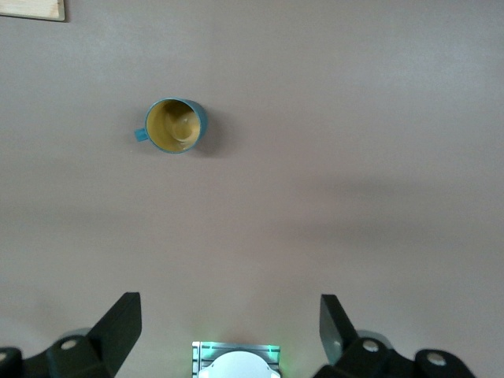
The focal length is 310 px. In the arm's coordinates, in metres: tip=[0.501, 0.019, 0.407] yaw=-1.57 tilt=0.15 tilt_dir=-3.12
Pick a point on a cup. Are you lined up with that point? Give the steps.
Cup: pixel (176, 121)
Where the gripper would land: (244, 163)
Offset right in the picture ≈ -0.121 m
Offset up in the picture ≈ 0.078 m
Picture right, in the arm's axes = (cos(yaw), sin(yaw)) = (cos(-1.57), sin(-1.57)) = (0.001, -1.000)
Picture up, in the arm's axes = (-sin(yaw), cos(yaw)) = (1.000, 0.001)
Move = offset right * picture right + offset up * picture up = -0.121 * (0.001, -1.000) + 0.078 * (1.000, 0.001) = (0.078, 0.121) m
Target = tip + move = (0.501, 0.019) + (0.078, 0.121) = (0.579, 0.140) m
Distance to move = sqrt(0.078^2 + 0.121^2) = 0.144 m
Lined up (within 0.02 m)? 0.144 >= 0.02, so no
